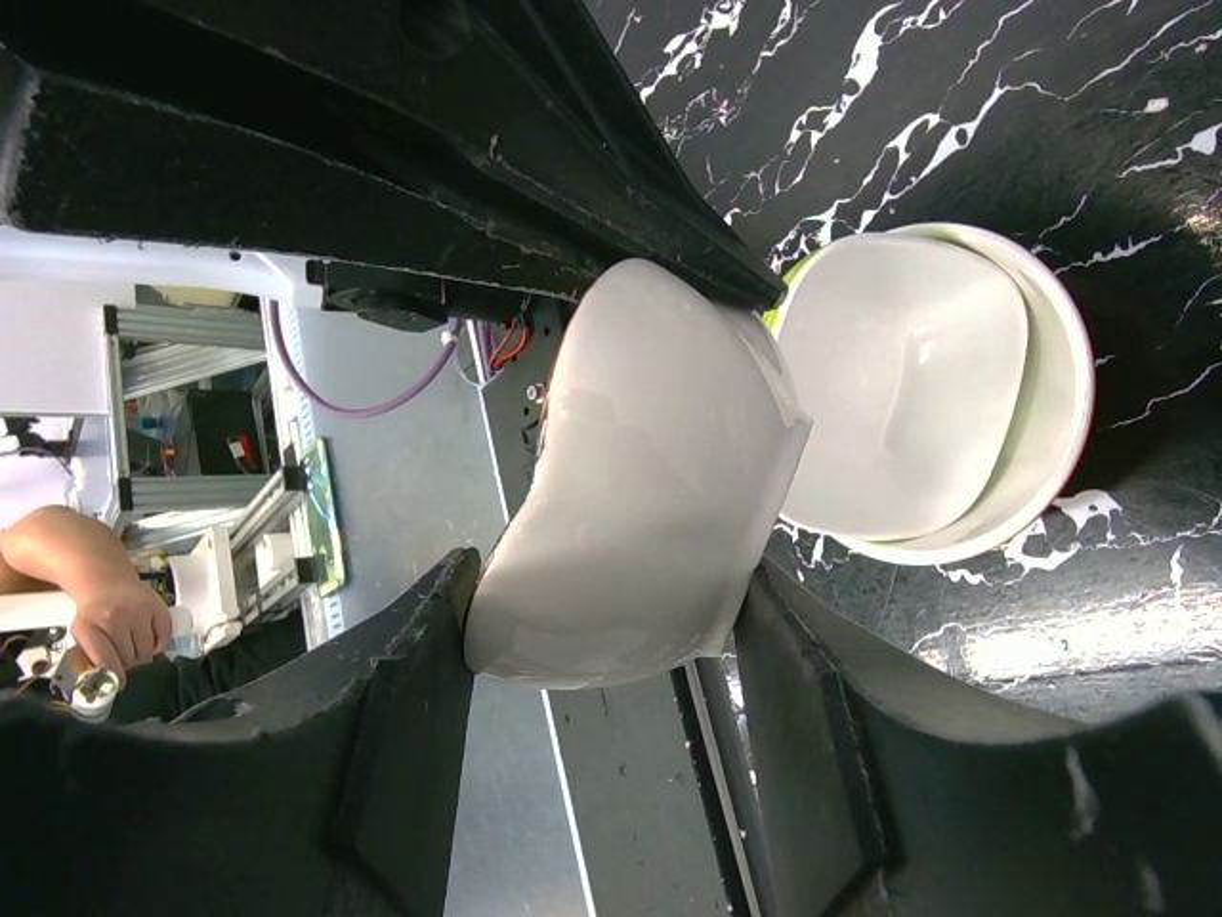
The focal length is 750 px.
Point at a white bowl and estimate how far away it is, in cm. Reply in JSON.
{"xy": [902, 335], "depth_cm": 26.7}
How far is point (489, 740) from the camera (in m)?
0.567
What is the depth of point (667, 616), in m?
0.125
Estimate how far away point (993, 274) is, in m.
0.238
